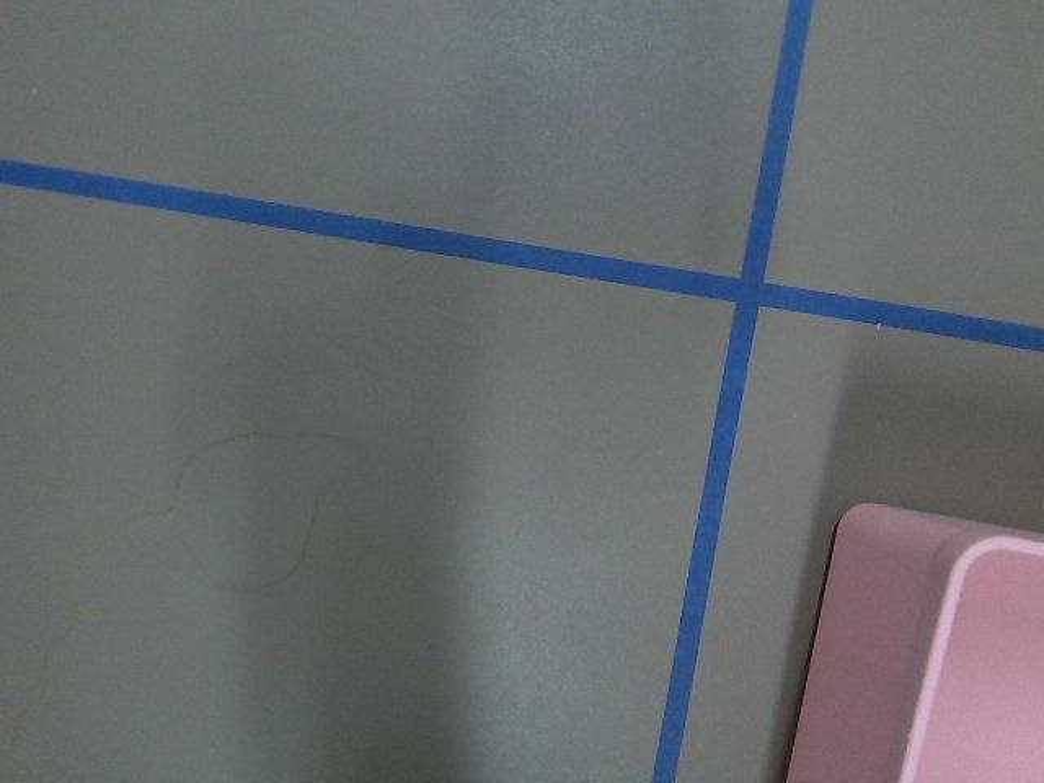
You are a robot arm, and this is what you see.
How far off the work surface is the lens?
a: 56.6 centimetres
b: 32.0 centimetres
b
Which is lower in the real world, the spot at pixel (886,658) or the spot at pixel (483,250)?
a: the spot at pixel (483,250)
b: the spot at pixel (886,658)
a
